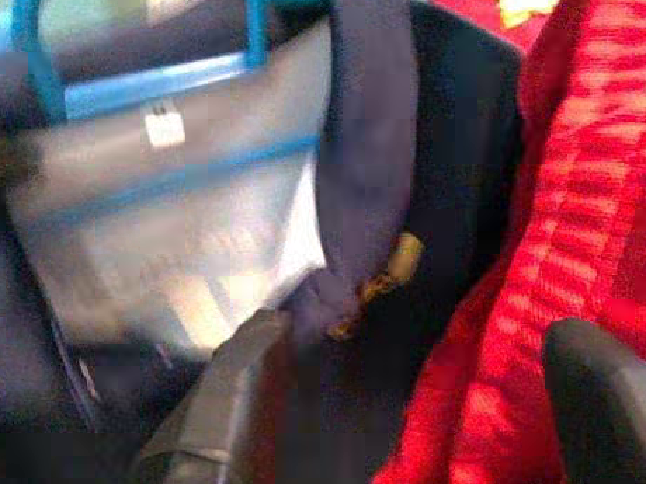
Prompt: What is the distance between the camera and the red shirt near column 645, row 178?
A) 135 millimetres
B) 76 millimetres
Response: A)

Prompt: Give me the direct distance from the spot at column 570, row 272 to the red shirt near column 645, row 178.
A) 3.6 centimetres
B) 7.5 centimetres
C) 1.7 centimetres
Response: A)

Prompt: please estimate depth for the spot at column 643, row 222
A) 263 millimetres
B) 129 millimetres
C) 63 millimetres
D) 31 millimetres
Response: B)

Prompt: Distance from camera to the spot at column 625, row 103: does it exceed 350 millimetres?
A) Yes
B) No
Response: B)

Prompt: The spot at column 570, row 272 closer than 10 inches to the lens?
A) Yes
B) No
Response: A)

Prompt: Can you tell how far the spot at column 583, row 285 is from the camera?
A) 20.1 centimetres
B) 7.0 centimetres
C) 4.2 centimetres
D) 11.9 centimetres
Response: D)

